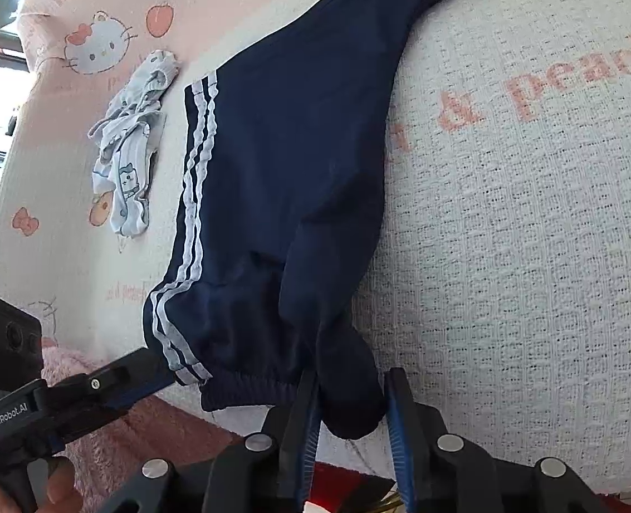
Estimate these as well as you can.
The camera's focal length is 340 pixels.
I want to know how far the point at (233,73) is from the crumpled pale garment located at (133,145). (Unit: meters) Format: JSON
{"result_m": 0.184}
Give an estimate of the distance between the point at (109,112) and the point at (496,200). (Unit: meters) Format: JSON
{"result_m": 0.583}
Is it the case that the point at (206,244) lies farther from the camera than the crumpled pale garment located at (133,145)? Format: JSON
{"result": false}
